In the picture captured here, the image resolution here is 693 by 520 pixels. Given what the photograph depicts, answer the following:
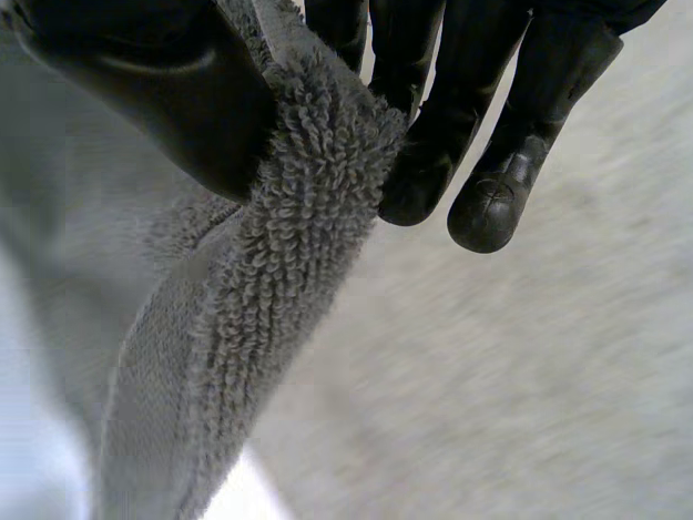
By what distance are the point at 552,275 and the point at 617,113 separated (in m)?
0.21

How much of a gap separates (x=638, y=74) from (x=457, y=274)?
0.33 m

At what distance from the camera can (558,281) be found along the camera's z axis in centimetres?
53.6

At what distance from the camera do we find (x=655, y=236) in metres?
0.51

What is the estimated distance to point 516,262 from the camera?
0.55 m

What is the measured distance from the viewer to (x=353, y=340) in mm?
595

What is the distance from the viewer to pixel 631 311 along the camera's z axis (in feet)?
1.69

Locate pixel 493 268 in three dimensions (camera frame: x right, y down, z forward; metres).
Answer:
(0.187, 0.011, 0.555)

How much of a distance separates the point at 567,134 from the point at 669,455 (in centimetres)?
39.3

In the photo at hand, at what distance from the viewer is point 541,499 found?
52.7 centimetres

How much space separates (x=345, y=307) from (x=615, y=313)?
0.33 meters

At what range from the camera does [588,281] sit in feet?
1.73

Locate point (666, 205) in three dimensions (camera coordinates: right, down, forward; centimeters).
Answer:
(37.8, -6.4, 51.0)

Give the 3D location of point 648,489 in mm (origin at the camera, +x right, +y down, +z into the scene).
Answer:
(346, 264, 500)

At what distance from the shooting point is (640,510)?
0.50 meters

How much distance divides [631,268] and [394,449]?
0.37 meters

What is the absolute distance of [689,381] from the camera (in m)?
0.49

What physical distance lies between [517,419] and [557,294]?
162mm
